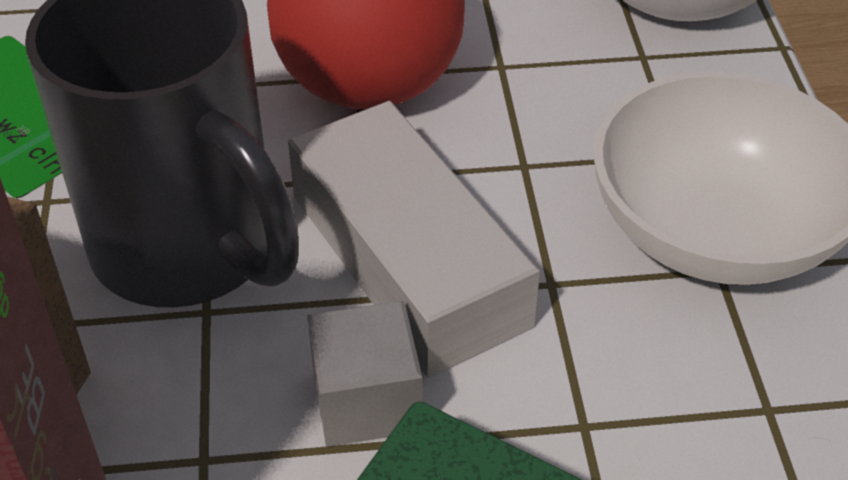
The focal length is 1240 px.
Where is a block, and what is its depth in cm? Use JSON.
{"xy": [414, 235], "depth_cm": 40.4}
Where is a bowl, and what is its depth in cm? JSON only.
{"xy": [726, 176], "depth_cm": 46.0}
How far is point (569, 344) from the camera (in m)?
0.411
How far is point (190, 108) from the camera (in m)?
0.364
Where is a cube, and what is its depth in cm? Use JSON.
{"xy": [363, 370], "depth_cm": 36.6}
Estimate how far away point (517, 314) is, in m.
0.404
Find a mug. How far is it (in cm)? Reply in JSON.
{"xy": [163, 146], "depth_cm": 37.0}
